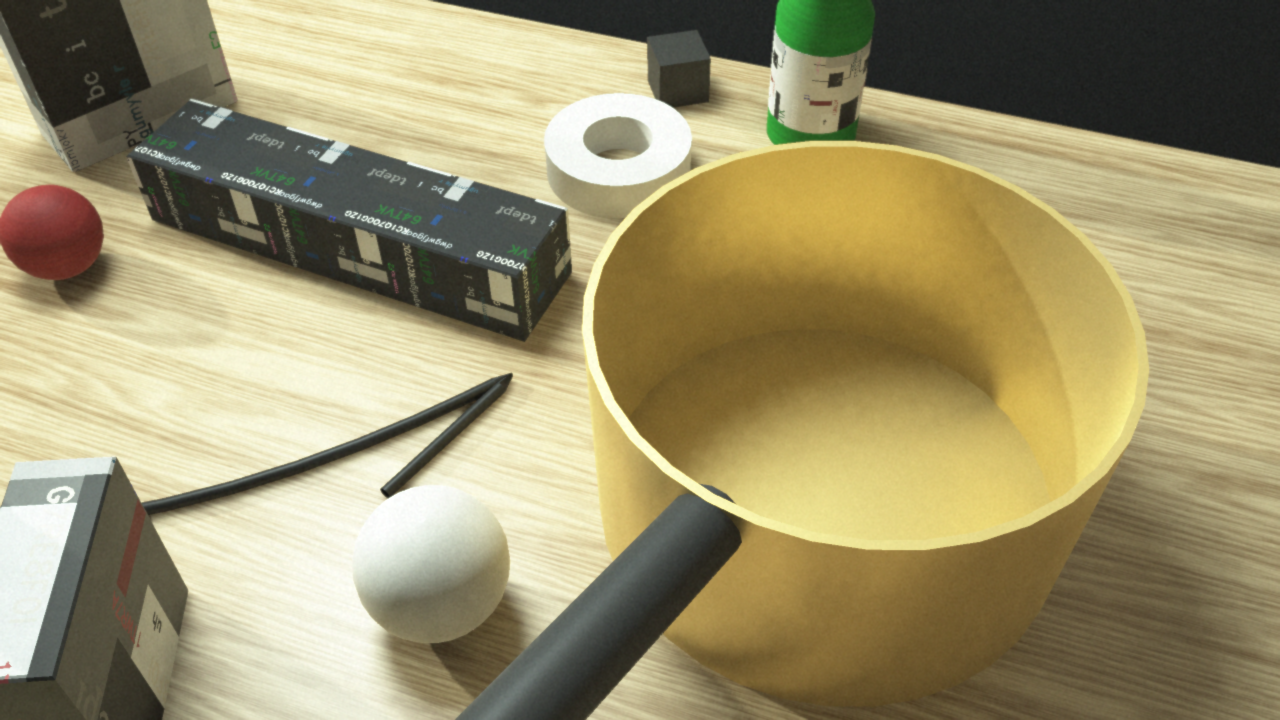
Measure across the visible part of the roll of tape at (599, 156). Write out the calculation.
Real size ≈ 6.4 cm
Opposite edges: (546, 156), (690, 156)
Size in pixels = 690 − 546 = 144 px
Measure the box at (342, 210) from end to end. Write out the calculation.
Real size ≈ 19.3 cm
Opposite edges: (138, 146), (565, 281)
Size in pixels = √((565 − 138)² + (281 − 146)²) = 448 px
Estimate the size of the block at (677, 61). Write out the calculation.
Real size ≈ 3.5 cm
Opposite edges: (673, 33), (684, 105)
Size in pixels = √((684 − 673)² + (105 − 33)²) = 73 px
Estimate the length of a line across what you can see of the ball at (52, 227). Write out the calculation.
Real size ≈ 3.8 cm
Opposite edges: (52, 185), (52, 279)
Size in pixels = 279 − 185 = 94 px
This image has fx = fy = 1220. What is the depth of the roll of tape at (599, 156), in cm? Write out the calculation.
Depth = focal length × real size / size in pixels = 1220 × 6.4 / 144 = 54.2 cm
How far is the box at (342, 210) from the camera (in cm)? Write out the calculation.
Depth = focal length × real size / size in pixels = 1220 × 19.3 / 448 = 52.6 cm
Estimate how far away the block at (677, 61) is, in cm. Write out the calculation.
Depth = focal length × real size / size in pixels = 1220 × 3.5 / 73 = 58.5 cm
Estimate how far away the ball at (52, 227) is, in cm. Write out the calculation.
Depth = focal length × real size / size in pixels = 1220 × 3.8 / 94 = 49.3 cm
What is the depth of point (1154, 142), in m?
0.902
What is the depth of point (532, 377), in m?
0.481
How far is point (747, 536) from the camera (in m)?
0.327
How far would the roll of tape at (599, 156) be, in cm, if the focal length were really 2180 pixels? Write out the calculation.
Depth = focal length × real size / size in pixels = 2180 × 6.4 / 144 = 96.9 cm
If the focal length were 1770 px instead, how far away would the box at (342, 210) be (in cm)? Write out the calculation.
Depth = focal length × real size / size in pixels = 1770 × 19.3 / 448 = 76.3 cm
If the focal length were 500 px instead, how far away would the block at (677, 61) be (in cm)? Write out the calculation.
Depth = focal length × real size / size in pixels = 500 × 3.5 / 73 = 24.0 cm
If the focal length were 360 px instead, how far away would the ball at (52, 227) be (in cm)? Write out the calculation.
Depth = focal length × real size / size in pixels = 360 × 3.8 / 94 = 14.6 cm
